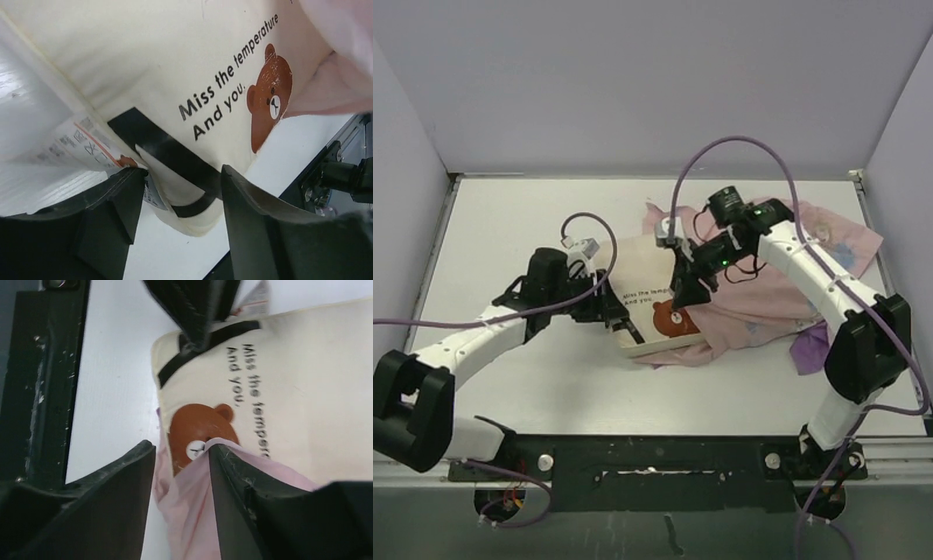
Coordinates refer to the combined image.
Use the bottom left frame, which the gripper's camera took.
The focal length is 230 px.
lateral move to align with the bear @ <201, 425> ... 2.1 cm right
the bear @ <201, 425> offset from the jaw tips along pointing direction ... 7.0 cm
